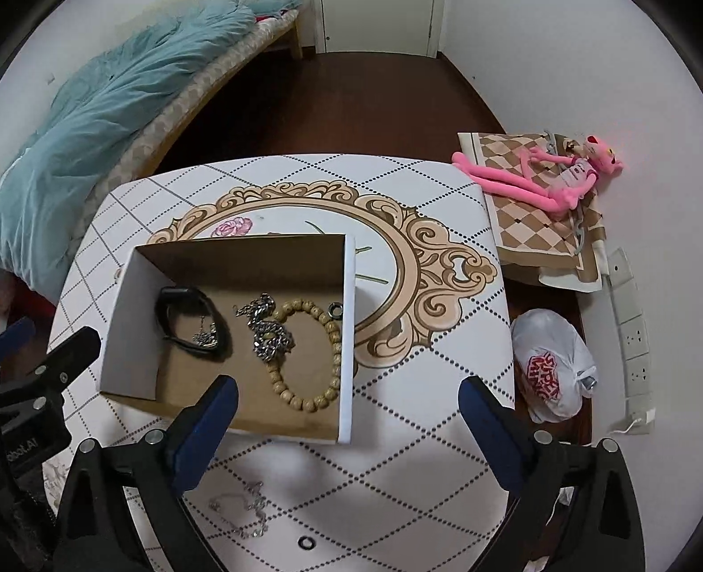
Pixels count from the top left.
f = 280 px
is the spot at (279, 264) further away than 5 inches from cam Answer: Yes.
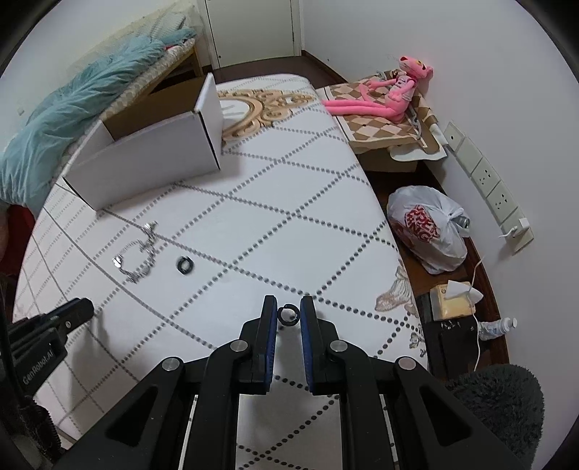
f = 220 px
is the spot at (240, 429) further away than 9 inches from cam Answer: No.
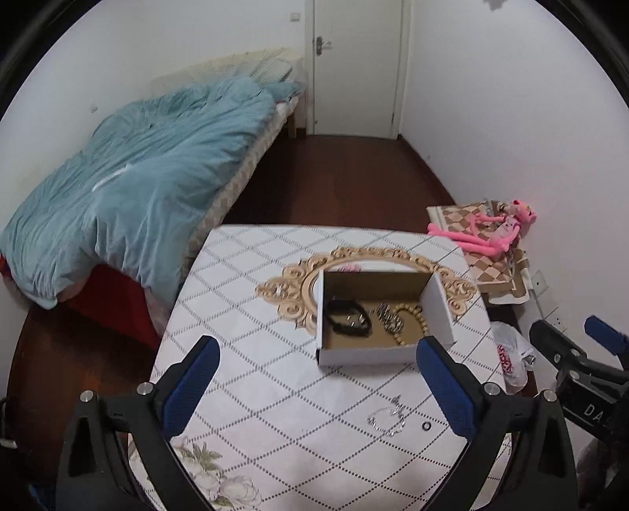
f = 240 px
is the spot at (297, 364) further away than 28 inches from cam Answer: No.
